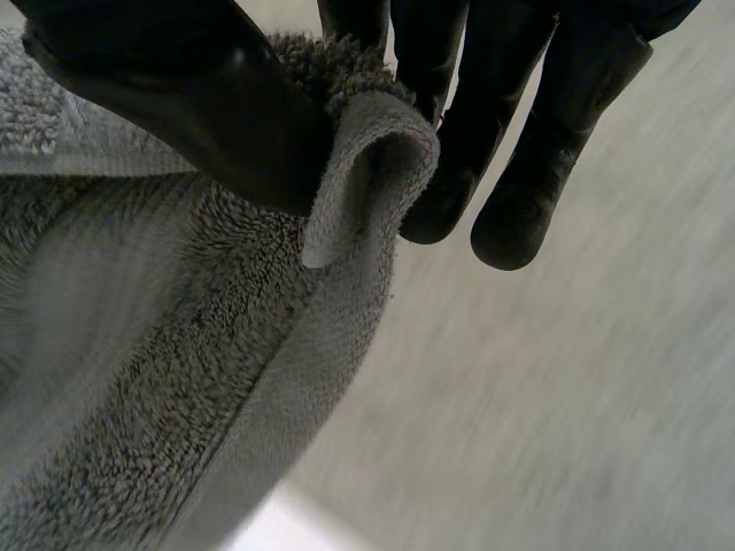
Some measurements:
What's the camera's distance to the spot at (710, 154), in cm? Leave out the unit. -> 64.1
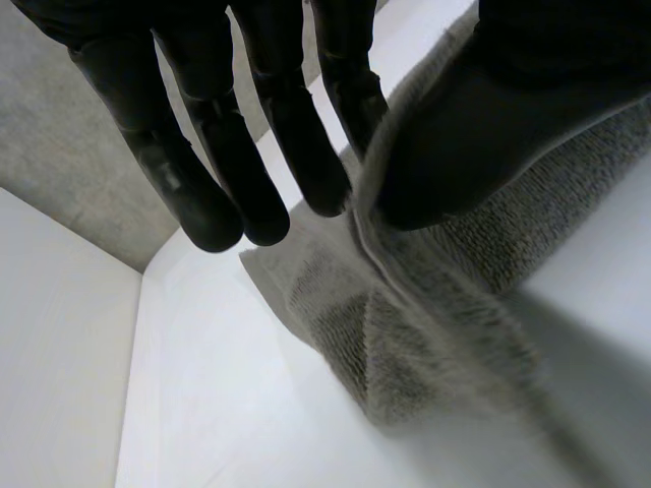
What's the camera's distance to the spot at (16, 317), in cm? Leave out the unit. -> 43.9
